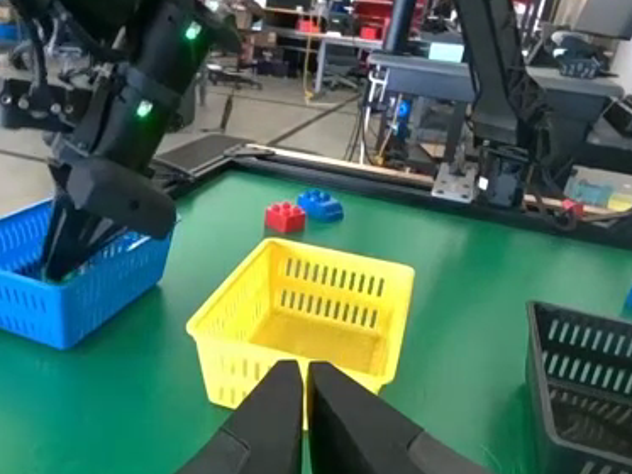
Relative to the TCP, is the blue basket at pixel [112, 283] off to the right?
no

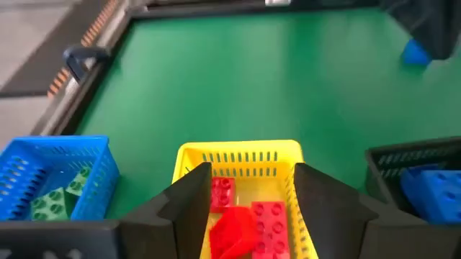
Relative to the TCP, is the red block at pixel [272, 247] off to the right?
yes

